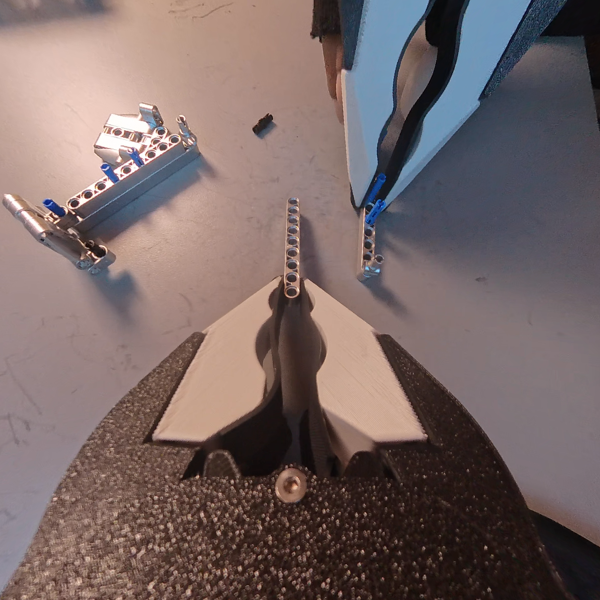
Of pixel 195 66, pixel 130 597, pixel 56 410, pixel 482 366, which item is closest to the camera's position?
pixel 130 597

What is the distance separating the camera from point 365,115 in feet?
0.44

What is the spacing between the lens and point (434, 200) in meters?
0.18

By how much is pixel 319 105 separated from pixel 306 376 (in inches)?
7.18

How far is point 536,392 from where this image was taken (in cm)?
14.9

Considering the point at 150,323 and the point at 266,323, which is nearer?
the point at 266,323

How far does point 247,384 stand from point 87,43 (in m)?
0.27

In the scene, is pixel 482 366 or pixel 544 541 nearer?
pixel 544 541

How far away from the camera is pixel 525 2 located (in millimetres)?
111

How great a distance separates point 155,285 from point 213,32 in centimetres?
19.6

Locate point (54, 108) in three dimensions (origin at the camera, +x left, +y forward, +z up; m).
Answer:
(0.159, 0.179, 0.122)

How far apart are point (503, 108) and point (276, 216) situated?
7.34 inches

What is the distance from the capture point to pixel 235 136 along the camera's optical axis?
18.4cm

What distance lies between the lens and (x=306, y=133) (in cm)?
18.9

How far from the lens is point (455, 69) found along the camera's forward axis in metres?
0.12

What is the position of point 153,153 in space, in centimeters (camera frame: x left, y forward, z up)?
(8.4, 15.9, 8.3)

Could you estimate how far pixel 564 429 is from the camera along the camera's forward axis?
0.14m

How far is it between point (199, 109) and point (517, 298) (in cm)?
23.3

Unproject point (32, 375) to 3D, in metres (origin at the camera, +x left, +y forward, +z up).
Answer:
(0.133, 0.133, -0.038)

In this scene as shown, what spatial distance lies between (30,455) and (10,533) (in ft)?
0.10

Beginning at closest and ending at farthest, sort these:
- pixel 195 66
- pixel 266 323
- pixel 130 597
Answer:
pixel 130 597
pixel 266 323
pixel 195 66

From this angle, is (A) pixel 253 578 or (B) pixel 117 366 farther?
(B) pixel 117 366

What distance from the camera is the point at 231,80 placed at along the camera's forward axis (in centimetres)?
19.7
